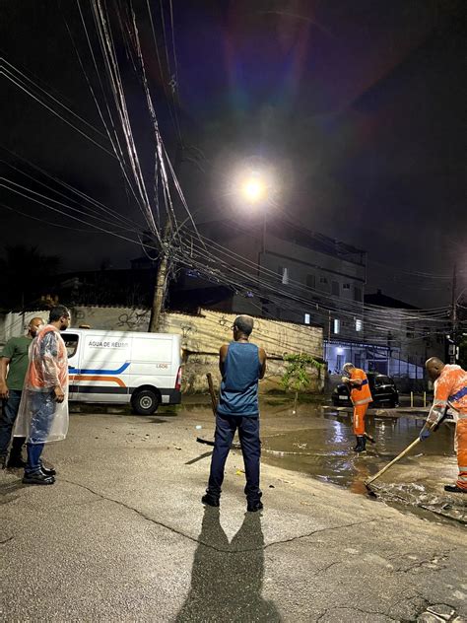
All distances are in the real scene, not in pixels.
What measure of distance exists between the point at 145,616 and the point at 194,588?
385 mm

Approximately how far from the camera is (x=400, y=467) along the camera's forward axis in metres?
7.24

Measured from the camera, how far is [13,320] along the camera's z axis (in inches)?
803

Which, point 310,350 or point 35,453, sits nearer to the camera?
point 35,453

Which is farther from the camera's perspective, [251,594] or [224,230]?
[224,230]

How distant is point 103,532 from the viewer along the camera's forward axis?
3.23 m

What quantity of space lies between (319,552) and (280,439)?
6812mm

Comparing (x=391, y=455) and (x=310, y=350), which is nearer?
(x=391, y=455)

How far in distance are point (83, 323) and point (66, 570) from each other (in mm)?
17091

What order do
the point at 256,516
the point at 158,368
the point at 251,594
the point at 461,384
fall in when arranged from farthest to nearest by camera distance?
1. the point at 158,368
2. the point at 461,384
3. the point at 256,516
4. the point at 251,594

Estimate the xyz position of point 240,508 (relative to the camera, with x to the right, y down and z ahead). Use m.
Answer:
(0.07, 1.82, 4.07)

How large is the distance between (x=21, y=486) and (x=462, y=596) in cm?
376

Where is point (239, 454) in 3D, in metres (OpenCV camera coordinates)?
(0.11, 2.38, 7.32)

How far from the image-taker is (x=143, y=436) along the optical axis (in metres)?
8.38

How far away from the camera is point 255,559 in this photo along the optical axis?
299 cm

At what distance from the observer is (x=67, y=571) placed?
2.64 meters

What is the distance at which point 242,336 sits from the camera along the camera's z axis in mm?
4445

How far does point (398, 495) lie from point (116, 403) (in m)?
8.83

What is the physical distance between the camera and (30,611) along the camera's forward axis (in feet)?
7.31

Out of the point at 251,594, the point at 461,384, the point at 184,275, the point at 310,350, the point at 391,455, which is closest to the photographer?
the point at 251,594

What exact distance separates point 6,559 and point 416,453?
8.14 m

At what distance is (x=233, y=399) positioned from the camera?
419 centimetres

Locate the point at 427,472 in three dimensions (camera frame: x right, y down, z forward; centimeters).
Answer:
(305, 254, 694)
